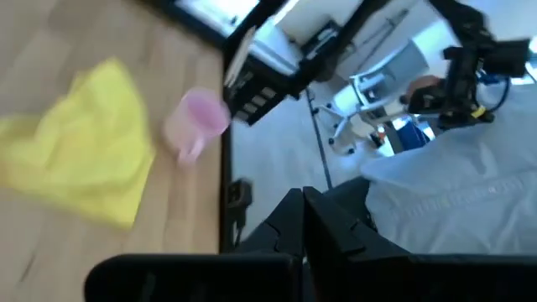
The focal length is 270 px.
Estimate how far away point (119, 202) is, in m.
0.361
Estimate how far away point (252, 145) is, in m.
2.262
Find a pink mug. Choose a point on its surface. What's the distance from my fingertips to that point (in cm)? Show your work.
Where the fingertips would meet: pixel (296, 201), depth ≈ 11.0 cm
Pink mug: pixel (190, 135), depth ≈ 43.3 cm
Forward = object depth − fingertip depth = 43.3 − 11.0 = 32.3 cm
Right of the fingertips ≈ -13.8 cm
Down from the fingertips ≈ -4.8 cm
Total distance = √(forward² + right² + down²) = √(32.3² + (-13.8)² + (-4.8)²) = 35.5 cm
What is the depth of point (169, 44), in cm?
61.9
